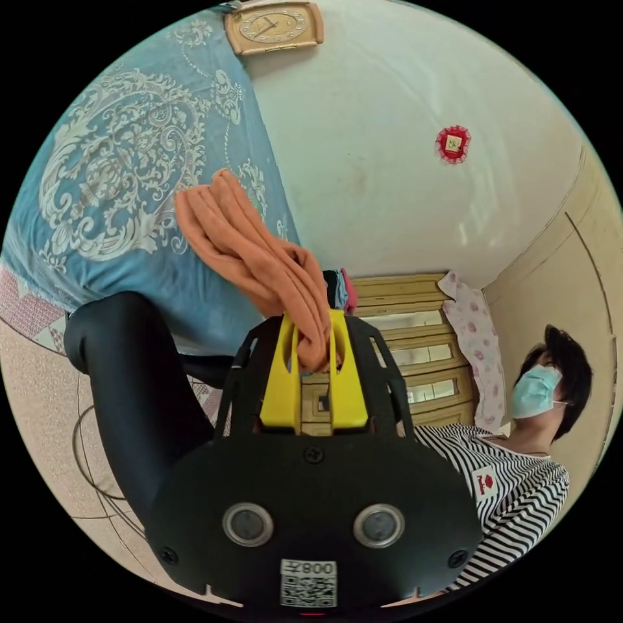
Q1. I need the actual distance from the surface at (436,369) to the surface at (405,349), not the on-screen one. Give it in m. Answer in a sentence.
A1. Going straight from the surface at (436,369) to the surface at (405,349) covers 0.54 metres.

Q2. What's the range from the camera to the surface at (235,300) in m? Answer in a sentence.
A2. From where the picture was taken, the surface at (235,300) is about 0.58 metres away.

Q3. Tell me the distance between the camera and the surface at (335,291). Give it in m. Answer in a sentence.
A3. The surface at (335,291) appears at a camera distance of 1.97 metres.

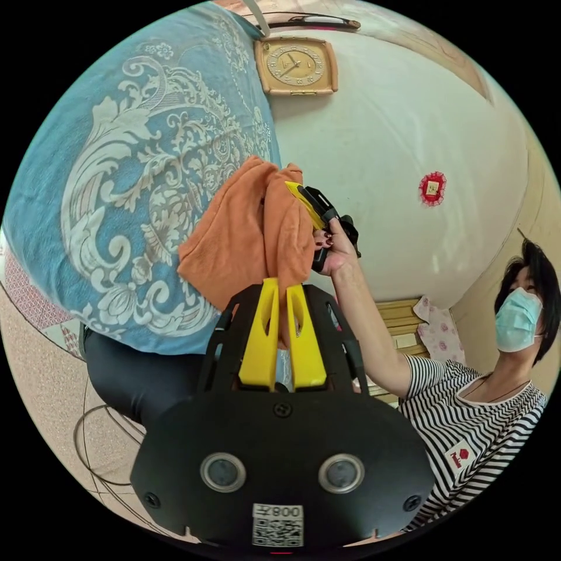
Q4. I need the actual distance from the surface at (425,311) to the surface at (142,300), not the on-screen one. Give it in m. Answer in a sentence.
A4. Going straight from the surface at (425,311) to the surface at (142,300) covers 3.38 metres.

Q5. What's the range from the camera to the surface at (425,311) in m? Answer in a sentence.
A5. From where the picture was taken, the surface at (425,311) is about 2.20 metres away.

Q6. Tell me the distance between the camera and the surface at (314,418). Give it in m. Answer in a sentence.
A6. The surface at (314,418) appears at a camera distance of 0.04 metres.

